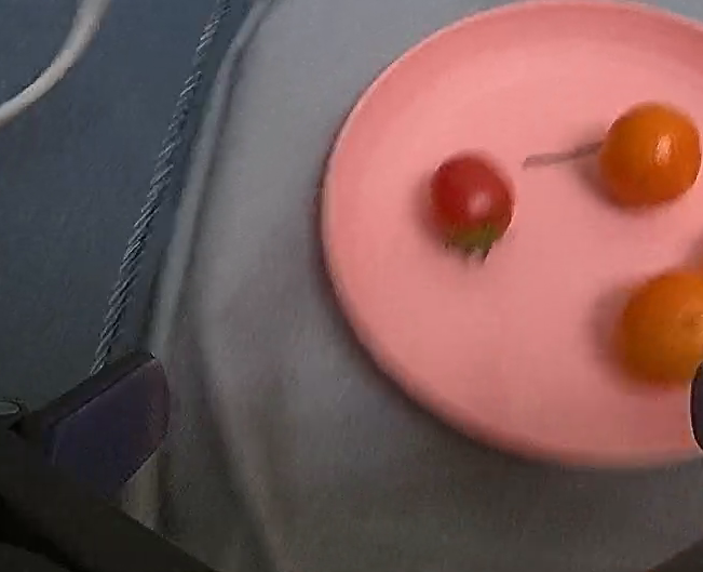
<question>From the camera, how far is pixel (647, 178)? Report lengths in inches.</question>
<answer>10.8</answer>
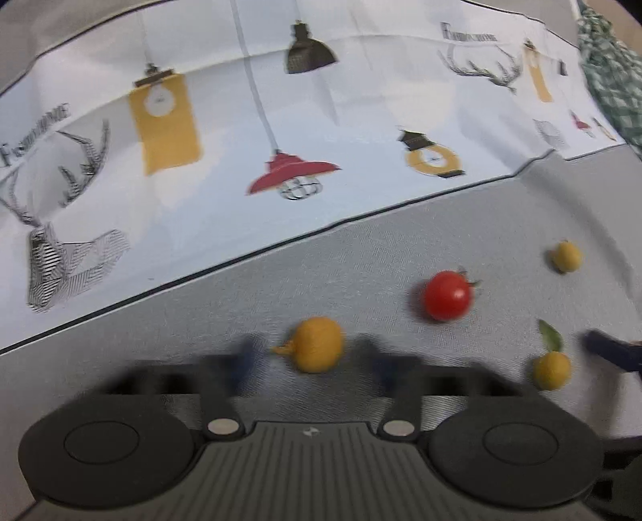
<question>From the camera, how far is pixel (437, 215)? Report lengths in inches.</question>
<answer>8.7</answer>
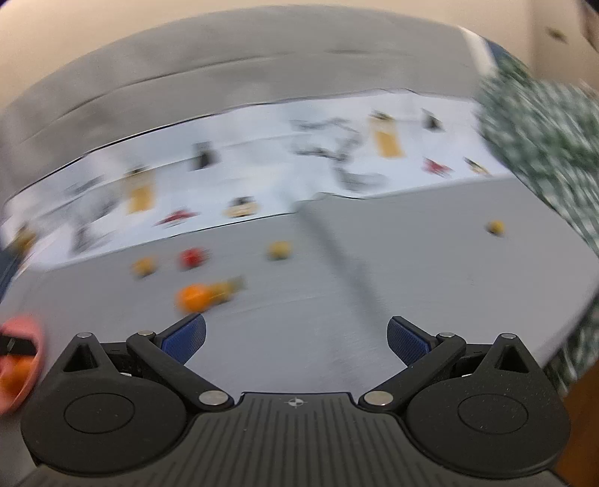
<question>From the camera, how far is pixel (319, 13)? Report lengths in inches.</question>
<answer>21.2</answer>
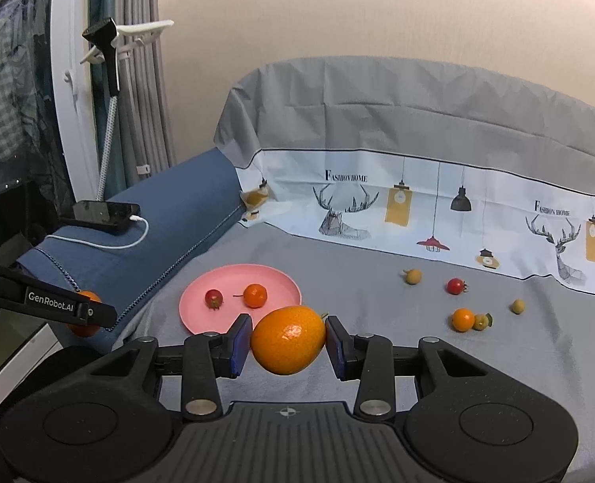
<question>From the camera, how far is pixel (193, 390)? Report lengths in inches.</question>
<answer>2.4</answer>
